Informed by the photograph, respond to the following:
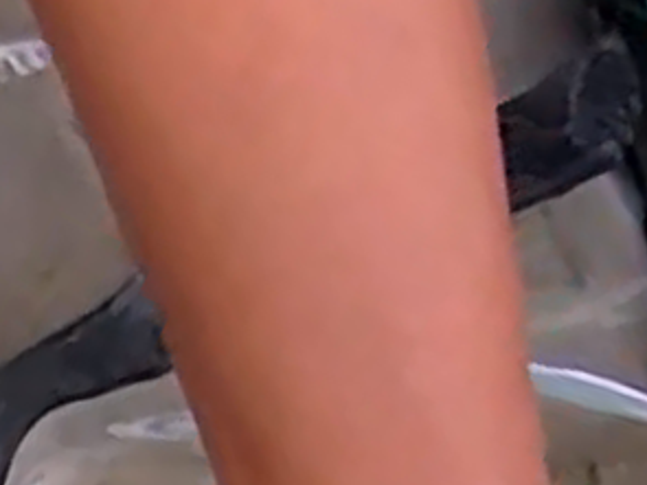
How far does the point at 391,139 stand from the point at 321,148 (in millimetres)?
11

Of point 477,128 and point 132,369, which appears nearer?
point 477,128

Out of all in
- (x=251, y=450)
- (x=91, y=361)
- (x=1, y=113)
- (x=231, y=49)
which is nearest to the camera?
(x=231, y=49)

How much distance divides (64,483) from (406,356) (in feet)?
0.855

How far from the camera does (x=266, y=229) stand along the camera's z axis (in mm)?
225

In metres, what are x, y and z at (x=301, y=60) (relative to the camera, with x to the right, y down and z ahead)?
(-0.003, -0.026, 0.219)

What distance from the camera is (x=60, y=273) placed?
1.644 feet

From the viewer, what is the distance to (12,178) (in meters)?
0.518

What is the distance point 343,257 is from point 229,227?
0.057 ft

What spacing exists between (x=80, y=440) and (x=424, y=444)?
252mm

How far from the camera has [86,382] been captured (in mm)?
432

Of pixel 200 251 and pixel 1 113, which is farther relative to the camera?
pixel 1 113

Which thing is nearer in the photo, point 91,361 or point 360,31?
point 360,31

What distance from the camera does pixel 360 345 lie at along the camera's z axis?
22.7 centimetres

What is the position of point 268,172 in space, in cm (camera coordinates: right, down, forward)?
(-0.8, -1.0, 22.3)

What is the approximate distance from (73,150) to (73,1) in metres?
0.302

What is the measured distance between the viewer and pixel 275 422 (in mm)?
237

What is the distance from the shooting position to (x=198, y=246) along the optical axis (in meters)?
0.232

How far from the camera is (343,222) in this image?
0.226 metres

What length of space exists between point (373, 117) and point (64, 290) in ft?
0.958

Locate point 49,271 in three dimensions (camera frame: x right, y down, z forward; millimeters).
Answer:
(-91, 10, 501)

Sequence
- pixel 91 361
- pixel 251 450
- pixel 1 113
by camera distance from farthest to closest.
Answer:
1. pixel 1 113
2. pixel 91 361
3. pixel 251 450

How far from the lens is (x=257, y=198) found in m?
0.224
